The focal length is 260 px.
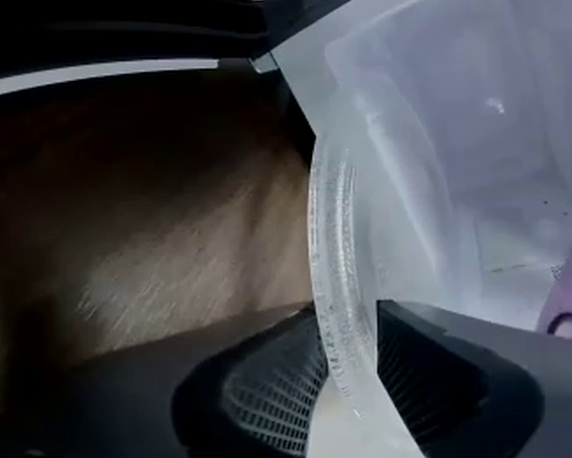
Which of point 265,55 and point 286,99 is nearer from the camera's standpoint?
point 265,55

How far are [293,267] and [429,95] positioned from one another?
0.334 metres

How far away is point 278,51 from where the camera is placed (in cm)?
13.5

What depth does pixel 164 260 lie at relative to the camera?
0.104 meters

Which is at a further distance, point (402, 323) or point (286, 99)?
point (286, 99)

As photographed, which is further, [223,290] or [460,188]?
[460,188]

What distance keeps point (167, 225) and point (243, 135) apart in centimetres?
6.4

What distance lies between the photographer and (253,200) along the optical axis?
0.142m

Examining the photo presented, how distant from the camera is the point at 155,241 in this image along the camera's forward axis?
10.2cm

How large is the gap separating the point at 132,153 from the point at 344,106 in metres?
0.111

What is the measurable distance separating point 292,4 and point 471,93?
0.343m

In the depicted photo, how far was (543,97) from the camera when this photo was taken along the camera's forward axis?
0.711ft

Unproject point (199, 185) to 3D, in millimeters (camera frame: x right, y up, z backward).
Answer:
(-39, 19, -119)

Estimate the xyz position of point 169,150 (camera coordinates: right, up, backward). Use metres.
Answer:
(-0.050, 0.031, -0.108)

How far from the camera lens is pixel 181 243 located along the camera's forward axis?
11.0 cm

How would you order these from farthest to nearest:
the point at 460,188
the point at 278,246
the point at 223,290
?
1. the point at 460,188
2. the point at 278,246
3. the point at 223,290

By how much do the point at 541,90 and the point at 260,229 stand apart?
0.389 m

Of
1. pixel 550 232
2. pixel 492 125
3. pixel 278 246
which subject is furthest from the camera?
pixel 492 125

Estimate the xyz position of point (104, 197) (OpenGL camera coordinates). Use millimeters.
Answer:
(-64, 9, -88)

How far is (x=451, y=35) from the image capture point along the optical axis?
9.70 inches

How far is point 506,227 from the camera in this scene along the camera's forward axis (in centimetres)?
26.8

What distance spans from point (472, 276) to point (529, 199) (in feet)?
0.489

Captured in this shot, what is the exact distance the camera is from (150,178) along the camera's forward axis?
102 millimetres
